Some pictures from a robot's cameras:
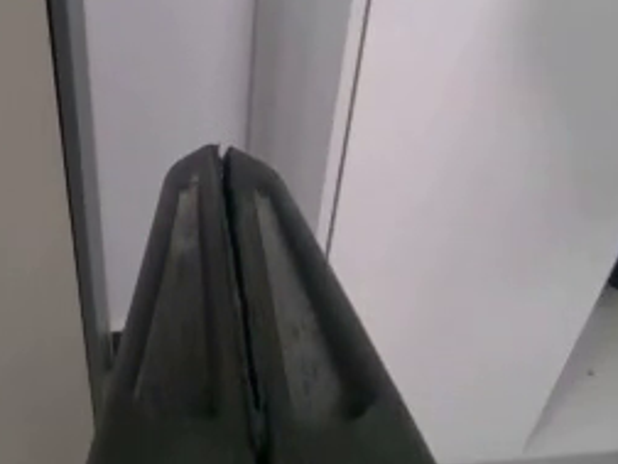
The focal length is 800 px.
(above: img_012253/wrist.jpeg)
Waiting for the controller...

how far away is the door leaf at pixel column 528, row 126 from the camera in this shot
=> The camera's distance to the door leaf at pixel column 528, row 126 comes out to 52.5 cm.
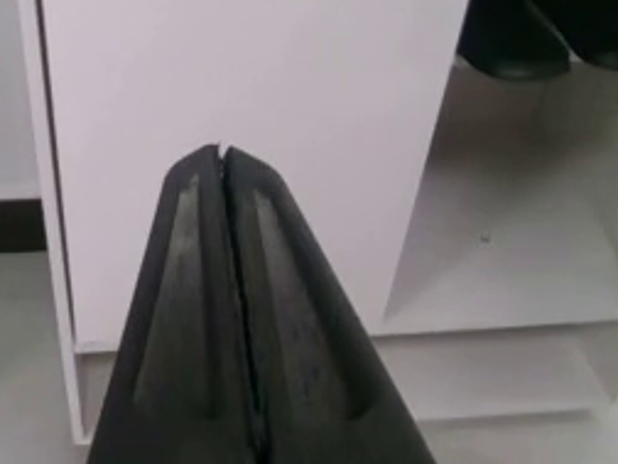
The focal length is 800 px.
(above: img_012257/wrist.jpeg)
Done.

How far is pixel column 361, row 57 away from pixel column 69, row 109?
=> The actual distance between pixel column 361, row 57 and pixel column 69, row 109 is close to 15.8 cm.
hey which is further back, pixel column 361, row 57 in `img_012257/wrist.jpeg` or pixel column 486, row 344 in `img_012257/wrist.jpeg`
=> Between pixel column 361, row 57 in `img_012257/wrist.jpeg` and pixel column 486, row 344 in `img_012257/wrist.jpeg`, the object deeper in the scene is pixel column 486, row 344 in `img_012257/wrist.jpeg`.
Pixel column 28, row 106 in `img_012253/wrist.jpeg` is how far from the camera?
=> Pixel column 28, row 106 in `img_012253/wrist.jpeg` has a depth from the camera of 43.6 cm.
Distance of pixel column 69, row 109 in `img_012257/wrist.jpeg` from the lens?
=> Looking through the camera, pixel column 69, row 109 in `img_012257/wrist.jpeg` is about 41.3 cm away.
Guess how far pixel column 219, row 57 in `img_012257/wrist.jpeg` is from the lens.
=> The camera sees pixel column 219, row 57 in `img_012257/wrist.jpeg` at a depth of 41.7 cm.
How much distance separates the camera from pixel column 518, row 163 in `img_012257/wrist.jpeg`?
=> Relative to the camera, pixel column 518, row 163 in `img_012257/wrist.jpeg` sits at a depth of 74.6 cm.
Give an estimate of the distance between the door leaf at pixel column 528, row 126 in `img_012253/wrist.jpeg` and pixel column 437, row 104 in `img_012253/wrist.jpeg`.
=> Going straight from the door leaf at pixel column 528, row 126 in `img_012253/wrist.jpeg` to pixel column 437, row 104 in `img_012253/wrist.jpeg` covers 6.5 cm.
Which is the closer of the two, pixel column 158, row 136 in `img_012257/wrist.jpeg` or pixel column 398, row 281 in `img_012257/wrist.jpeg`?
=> Comparing pixel column 158, row 136 in `img_012257/wrist.jpeg` and pixel column 398, row 281 in `img_012257/wrist.jpeg`, the smaller distance from the camera belongs to pixel column 158, row 136 in `img_012257/wrist.jpeg`.
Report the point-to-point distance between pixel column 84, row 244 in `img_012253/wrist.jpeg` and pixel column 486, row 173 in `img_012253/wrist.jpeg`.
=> A straight line from pixel column 84, row 244 in `img_012253/wrist.jpeg` to pixel column 486, row 173 in `img_012253/wrist.jpeg` would be 26.5 cm long.
